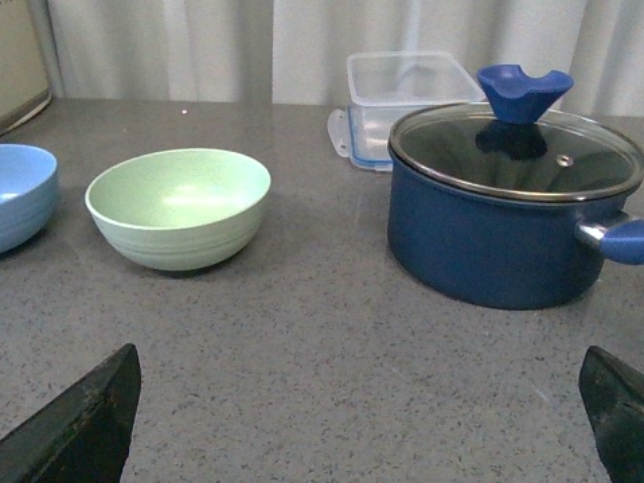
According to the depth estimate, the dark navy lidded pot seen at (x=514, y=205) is 30.9 cm from the camera.
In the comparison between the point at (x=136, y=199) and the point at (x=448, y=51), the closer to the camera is the point at (x=136, y=199).
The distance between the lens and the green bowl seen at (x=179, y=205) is 44.2 cm.
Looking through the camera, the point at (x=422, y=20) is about 67.9 cm away.
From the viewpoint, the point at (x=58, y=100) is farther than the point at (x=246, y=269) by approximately 35.8 cm.
